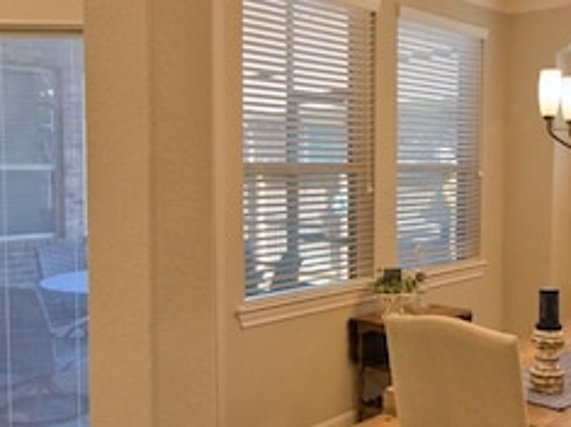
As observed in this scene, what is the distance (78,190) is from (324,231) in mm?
1363

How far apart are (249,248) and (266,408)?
2.81 feet

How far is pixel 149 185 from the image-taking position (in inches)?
72.8

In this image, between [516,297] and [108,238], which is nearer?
[108,238]

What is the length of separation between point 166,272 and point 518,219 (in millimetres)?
3980

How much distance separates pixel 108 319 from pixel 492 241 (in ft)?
12.7

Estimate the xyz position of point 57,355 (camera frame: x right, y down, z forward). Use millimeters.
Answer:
(-997, 643, 3451)

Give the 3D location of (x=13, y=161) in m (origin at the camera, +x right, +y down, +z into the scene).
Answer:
(-1.16, -0.23, 3.39)

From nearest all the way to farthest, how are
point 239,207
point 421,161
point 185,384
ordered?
point 185,384
point 239,207
point 421,161

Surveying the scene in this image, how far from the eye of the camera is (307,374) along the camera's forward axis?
4022 millimetres

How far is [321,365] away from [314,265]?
1.87 ft

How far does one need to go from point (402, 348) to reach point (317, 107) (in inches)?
84.2

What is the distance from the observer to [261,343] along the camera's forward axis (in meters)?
3.80

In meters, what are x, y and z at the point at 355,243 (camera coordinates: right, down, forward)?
(0.45, 0.18, 4.30)

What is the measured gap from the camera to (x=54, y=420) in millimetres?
3442

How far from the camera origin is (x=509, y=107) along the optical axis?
17.5 ft

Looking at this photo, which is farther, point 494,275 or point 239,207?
point 494,275

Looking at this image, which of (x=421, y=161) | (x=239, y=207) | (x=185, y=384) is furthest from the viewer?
(x=421, y=161)

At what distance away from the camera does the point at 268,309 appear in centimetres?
381

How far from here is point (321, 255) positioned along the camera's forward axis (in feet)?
13.5

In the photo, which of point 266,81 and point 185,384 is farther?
point 266,81

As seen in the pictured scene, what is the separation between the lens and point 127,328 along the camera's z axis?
6.39 feet

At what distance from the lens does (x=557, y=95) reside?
3.19 m
